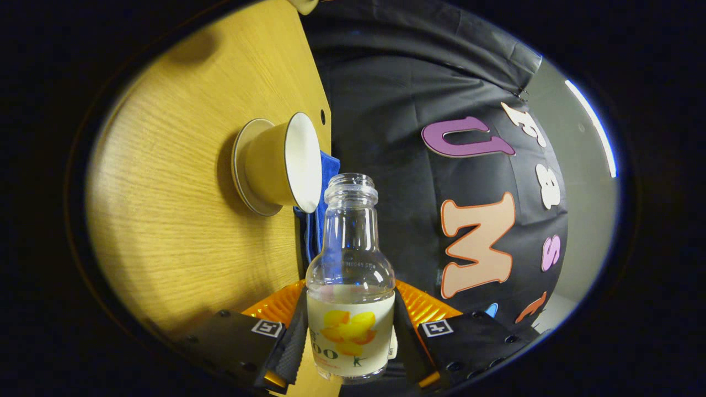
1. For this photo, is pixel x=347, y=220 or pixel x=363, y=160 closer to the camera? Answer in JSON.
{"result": "pixel x=347, y=220"}
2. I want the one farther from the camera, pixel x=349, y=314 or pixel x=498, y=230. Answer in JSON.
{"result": "pixel x=498, y=230"}
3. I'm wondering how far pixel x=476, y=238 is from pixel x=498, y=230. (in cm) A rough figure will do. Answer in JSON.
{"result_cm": 10}
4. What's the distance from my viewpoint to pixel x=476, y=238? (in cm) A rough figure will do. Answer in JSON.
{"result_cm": 46}
